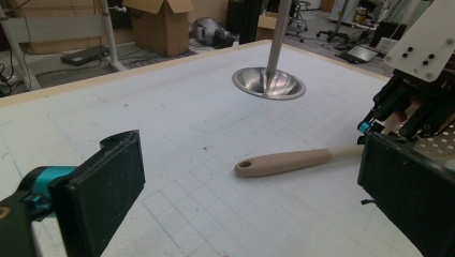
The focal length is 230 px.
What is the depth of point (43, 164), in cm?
24.0
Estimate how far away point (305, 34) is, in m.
3.608
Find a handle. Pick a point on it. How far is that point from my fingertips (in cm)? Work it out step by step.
Where the fingertips would meet: at (248, 141), depth ≈ 11.2 cm
Handle: at (284, 161), depth ≈ 26.2 cm
Forward = object depth − fingertip depth = 26.2 − 11.2 = 15.0 cm
Right of the fingertips ≈ 5.5 cm
Down from the fingertips ≈ 3.1 cm
Distance = √(forward² + right² + down²) = √(15.0² + 5.5² + 3.1²) = 16.3 cm
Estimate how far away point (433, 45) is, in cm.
22.0
